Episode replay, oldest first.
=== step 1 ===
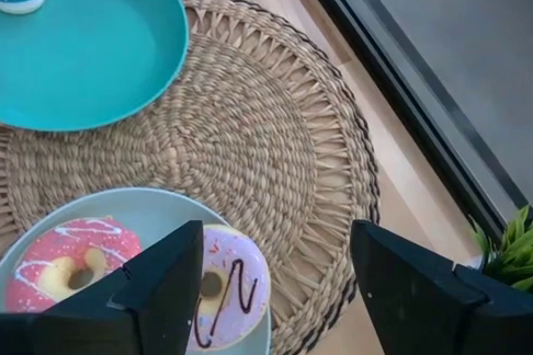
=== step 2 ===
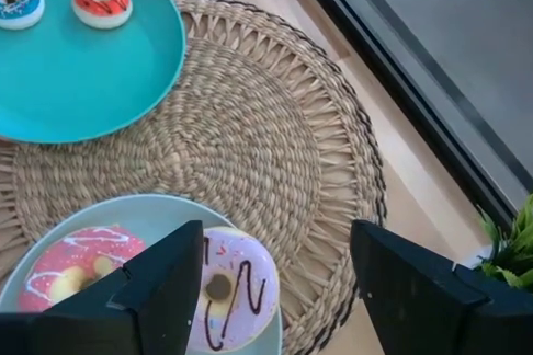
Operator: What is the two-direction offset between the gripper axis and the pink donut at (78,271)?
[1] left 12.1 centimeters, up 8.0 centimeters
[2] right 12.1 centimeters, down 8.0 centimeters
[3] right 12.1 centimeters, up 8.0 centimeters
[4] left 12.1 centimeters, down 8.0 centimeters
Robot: 4
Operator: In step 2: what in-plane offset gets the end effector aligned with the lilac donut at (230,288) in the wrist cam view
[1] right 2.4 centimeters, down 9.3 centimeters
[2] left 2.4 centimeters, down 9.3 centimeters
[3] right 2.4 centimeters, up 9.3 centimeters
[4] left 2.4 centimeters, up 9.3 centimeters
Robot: 2
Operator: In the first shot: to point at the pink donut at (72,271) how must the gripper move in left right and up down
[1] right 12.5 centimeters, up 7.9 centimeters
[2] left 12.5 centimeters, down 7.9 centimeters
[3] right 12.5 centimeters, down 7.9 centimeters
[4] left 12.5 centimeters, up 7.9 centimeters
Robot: 2
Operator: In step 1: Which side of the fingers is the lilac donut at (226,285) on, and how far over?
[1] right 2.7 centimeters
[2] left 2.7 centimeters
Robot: 2
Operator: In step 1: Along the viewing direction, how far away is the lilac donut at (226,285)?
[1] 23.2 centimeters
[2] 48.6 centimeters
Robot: 1
